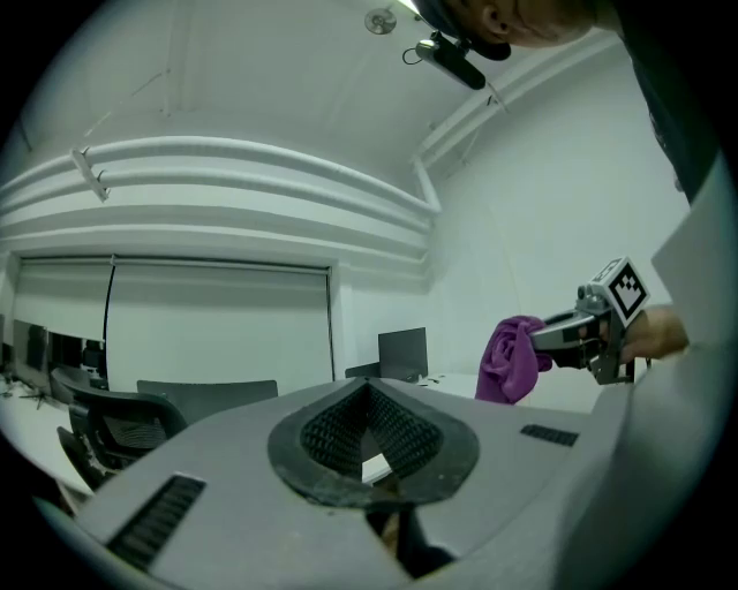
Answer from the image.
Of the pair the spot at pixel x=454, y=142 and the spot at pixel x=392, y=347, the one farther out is the spot at pixel x=454, y=142.
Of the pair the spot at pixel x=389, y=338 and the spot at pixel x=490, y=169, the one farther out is the spot at pixel x=490, y=169.
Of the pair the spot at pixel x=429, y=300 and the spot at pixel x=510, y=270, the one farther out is the spot at pixel x=429, y=300.
